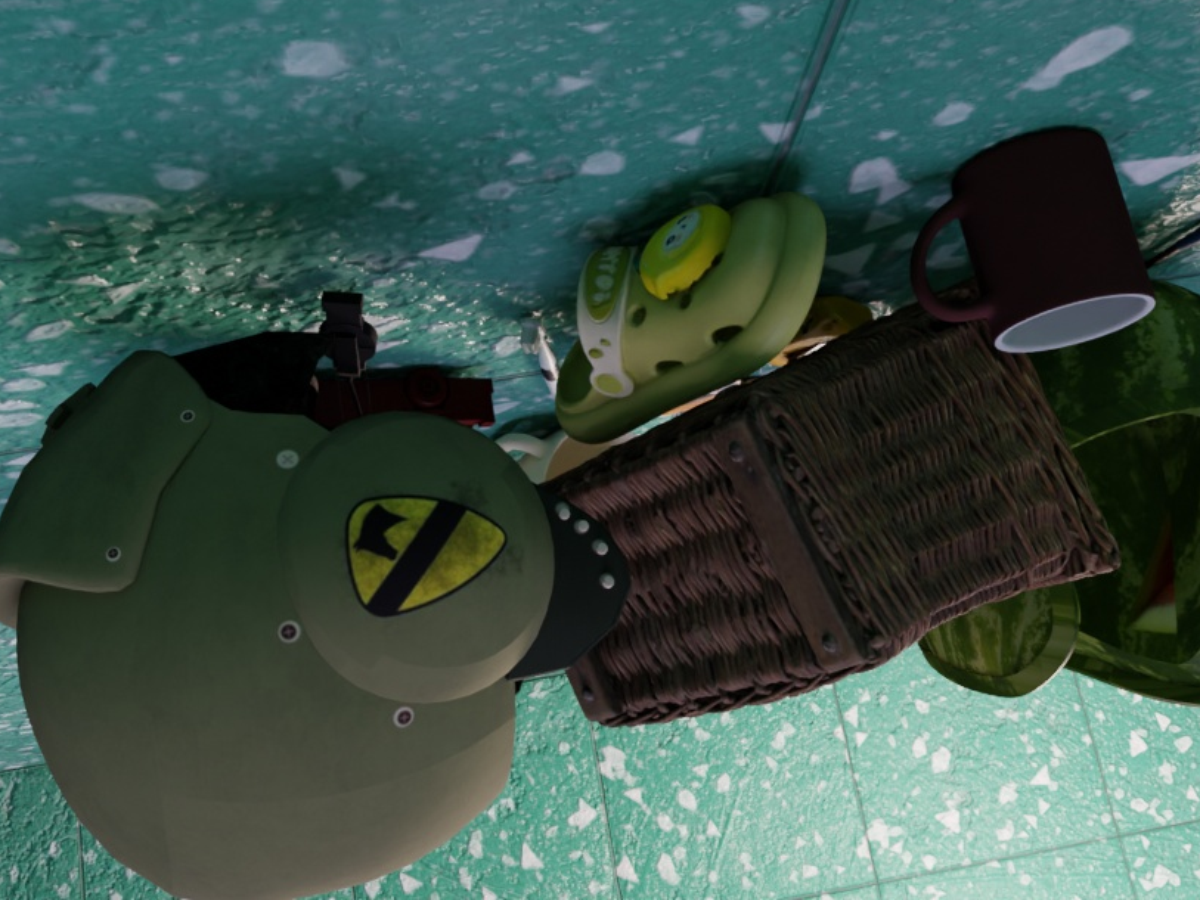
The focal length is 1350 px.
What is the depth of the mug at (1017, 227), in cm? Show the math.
Edge pixels: (912, 284), (1129, 213)
Real size ≈ 10.6 cm
Size in the image = √((1129 − 912)² + (284 − 213)²) = 228 px
Distance from the camera = focal length × real size / size in the image = 1350 × 10.6 / 228 = 62.8 cm
